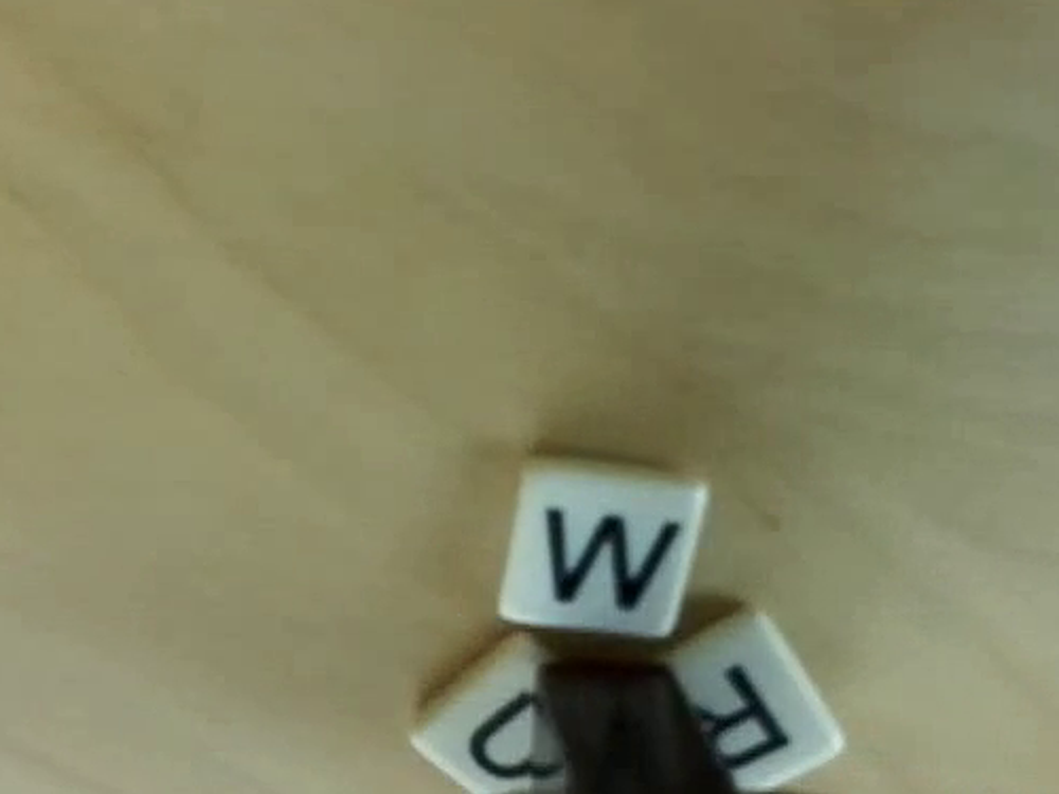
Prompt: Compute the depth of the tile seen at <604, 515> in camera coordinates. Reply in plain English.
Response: Around 15.6 centimeters.

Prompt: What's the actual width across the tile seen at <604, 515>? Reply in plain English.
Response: 1.9 centimeters

